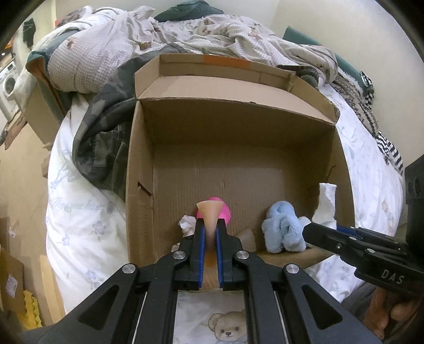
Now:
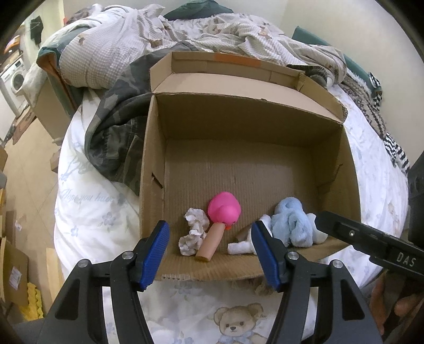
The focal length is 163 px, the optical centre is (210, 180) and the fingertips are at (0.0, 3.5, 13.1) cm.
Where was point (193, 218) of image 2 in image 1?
[188, 226]
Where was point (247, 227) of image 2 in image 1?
[239, 233]
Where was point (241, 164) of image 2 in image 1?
[230, 168]
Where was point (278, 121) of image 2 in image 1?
[268, 124]
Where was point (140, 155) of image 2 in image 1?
[128, 162]
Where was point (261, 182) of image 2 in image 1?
[251, 186]
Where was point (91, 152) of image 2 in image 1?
[79, 159]
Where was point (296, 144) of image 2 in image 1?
[286, 146]
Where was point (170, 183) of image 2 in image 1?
[159, 191]
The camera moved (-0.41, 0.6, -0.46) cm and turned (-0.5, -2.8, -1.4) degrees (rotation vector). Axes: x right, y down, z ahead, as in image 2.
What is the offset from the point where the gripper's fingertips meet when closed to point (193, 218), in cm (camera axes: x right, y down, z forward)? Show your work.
Same point in image 1: (188, 226)
Lens distortion: small
Corrected for the turn = (188, 226) rotated by (0.5, 2.8, 1.4) degrees = (195, 224)
Disparity in y = 224 − 218 = 6 px, too small to triangulate
Depth by eye ≈ 19.4 cm
Right of the camera ≈ -2.0 cm
Down from the camera ≈ 4.7 cm
From the fingertips = (right, down, depth) − fingertips = (-2.0, 4.7, 19.4) − (0.0, 3.5, 13.1) = (-2.0, 1.2, 6.3) cm
Between the fingers? no
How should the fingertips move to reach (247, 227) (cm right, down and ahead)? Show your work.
Same point in image 1: (239, 233)
Lens distortion: small
Corrected for the turn = (239, 233) rotated by (0.5, 2.8, 1.4) degrees = (246, 233)
Disparity in y = 233 − 227 = 6 px, too small to triangulate
Depth by eye ≈ 22.5 cm
Right of the camera ≈ 5.4 cm
Down from the camera ≈ 6.9 cm
From the fingertips = (right, down, depth) − fingertips = (5.4, 6.9, 22.5) − (0.0, 3.5, 13.1) = (5.4, 3.4, 9.4) cm
Between the fingers? no
